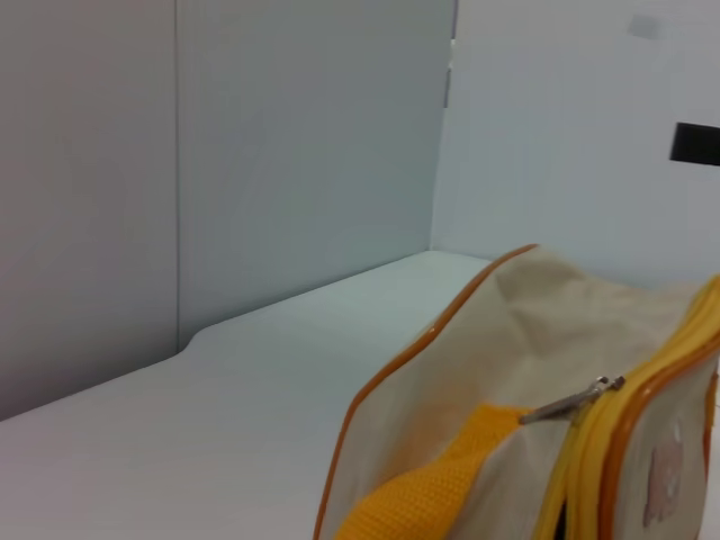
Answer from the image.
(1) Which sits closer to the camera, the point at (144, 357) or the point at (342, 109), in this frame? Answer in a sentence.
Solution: For the point at (144, 357) versus the point at (342, 109), closer to the camera is the point at (144, 357).
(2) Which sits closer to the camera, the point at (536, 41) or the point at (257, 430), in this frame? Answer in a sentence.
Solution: For the point at (536, 41) versus the point at (257, 430), closer to the camera is the point at (257, 430).
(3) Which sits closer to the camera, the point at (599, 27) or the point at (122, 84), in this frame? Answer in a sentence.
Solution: For the point at (599, 27) versus the point at (122, 84), closer to the camera is the point at (122, 84).
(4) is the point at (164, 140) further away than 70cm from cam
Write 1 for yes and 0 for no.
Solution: 0
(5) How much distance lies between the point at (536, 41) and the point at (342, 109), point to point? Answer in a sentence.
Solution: The estimated distance from the point at (342, 109) to the point at (536, 41) is 25.0cm.
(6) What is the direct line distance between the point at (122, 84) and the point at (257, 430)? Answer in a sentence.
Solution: The direct distance between the point at (122, 84) and the point at (257, 430) works out to 23.6cm.
